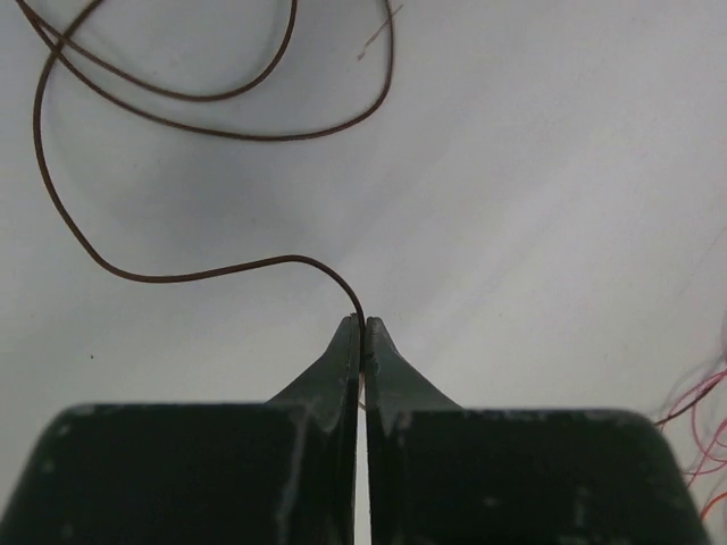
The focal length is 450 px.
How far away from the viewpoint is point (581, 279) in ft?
0.713

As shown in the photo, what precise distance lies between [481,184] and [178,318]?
134 millimetres

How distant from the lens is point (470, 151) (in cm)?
18.4

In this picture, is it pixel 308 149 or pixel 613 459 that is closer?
pixel 613 459

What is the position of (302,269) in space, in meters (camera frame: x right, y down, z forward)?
(-0.026, -0.003, 0.176)

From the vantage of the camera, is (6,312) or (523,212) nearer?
(6,312)

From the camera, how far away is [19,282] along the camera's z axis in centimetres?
14.9

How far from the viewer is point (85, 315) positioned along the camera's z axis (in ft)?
0.517

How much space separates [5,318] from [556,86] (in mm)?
229

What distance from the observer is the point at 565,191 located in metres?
0.202

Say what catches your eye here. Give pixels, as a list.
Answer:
- dark cable (183, 276)

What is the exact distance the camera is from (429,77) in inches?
6.76

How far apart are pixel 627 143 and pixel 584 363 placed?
11.2cm

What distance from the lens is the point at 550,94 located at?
0.617ft

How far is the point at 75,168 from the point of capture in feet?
0.478

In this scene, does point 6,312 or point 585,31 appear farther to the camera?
point 585,31

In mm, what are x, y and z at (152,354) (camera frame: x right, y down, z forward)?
(-82, 30, 168)
